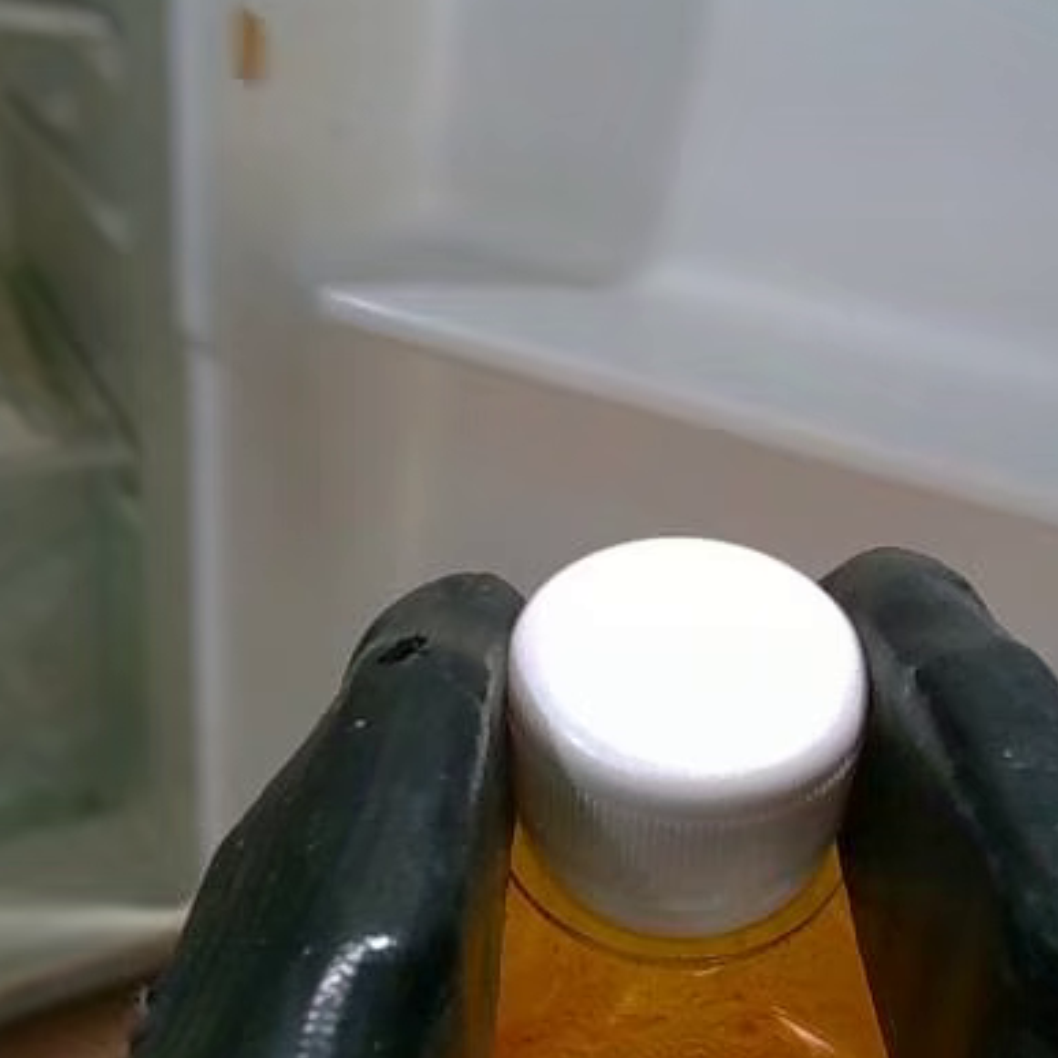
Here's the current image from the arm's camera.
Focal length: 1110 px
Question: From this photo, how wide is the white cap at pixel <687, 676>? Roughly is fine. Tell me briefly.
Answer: The white cap at pixel <687, 676> is approximately 1 inch in width.

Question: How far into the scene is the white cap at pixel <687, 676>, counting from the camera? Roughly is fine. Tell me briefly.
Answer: In this image, the depth of the white cap at pixel <687, 676> is roughly 3 inches.

